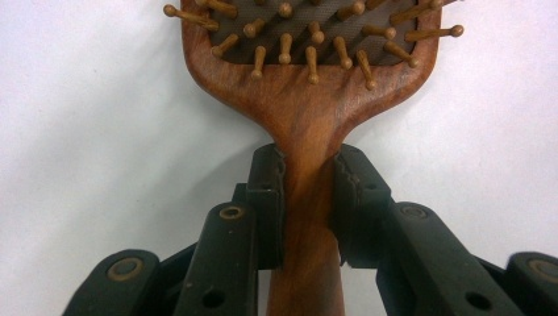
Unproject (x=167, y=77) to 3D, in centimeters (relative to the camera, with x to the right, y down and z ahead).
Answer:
(-4.3, -3.1, 10.9)

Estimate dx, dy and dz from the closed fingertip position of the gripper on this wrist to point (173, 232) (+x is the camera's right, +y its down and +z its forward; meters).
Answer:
(-0.052, 0.027, 0.001)

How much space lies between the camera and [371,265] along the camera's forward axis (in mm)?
76

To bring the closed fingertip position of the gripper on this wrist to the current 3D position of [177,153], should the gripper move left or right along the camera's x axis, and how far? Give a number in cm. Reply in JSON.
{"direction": "left", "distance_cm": 4.9}

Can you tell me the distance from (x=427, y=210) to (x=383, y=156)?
40 mm

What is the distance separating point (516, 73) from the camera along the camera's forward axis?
4.14 inches

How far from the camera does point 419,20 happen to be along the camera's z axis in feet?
0.25

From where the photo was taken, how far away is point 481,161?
0.11 metres

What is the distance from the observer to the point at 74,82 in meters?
0.11

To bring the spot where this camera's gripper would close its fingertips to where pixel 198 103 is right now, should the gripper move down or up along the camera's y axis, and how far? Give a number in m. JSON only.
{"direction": "up", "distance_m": 0.023}

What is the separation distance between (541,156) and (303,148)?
0.313 feet

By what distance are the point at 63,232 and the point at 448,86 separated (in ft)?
0.53

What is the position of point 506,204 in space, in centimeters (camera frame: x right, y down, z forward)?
(8.7, 1.8, 10.9)

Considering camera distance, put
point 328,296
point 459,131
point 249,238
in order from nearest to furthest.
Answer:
point 249,238 → point 328,296 → point 459,131

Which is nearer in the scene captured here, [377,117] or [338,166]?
[338,166]

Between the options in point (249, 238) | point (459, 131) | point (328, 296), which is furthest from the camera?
point (459, 131)

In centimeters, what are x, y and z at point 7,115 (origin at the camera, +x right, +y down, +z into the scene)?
(-10.7, -1.7, 11.1)

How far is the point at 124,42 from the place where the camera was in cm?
10.8

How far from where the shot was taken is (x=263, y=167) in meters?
0.08

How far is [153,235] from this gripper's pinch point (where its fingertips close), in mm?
66

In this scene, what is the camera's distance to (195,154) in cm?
11.0

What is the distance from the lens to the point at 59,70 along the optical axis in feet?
0.36

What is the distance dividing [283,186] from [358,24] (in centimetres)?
4.7

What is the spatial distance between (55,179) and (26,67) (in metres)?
0.04

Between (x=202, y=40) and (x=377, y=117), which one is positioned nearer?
(x=202, y=40)

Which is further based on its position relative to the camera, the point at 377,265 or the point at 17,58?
the point at 17,58
